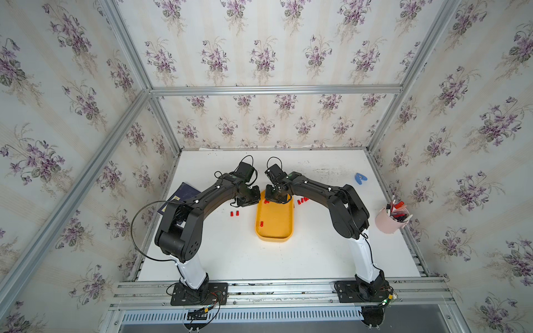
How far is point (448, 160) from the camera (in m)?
0.780
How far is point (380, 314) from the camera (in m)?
0.709
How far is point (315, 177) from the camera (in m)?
1.089
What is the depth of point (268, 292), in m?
0.765
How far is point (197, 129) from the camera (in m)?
1.162
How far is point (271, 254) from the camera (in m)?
0.843
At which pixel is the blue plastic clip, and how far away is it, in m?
(358, 177), 1.084 m
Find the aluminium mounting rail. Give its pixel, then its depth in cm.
(414, 292), 76.6 cm
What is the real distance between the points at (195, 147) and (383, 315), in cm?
119.7
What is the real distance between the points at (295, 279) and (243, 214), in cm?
35.0
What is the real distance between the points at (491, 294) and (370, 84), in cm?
88.9
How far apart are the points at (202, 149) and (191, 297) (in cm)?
79.8
